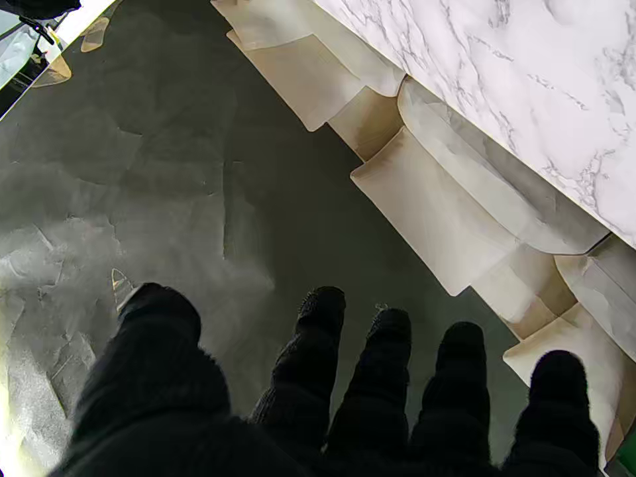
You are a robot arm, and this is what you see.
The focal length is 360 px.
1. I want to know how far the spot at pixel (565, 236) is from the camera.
About 0.545 m
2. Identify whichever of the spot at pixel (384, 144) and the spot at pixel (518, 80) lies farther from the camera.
The spot at pixel (384, 144)
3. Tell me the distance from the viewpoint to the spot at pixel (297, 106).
About 0.772 m
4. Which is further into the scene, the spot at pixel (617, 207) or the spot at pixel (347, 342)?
The spot at pixel (347, 342)
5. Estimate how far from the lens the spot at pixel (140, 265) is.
About 0.794 m
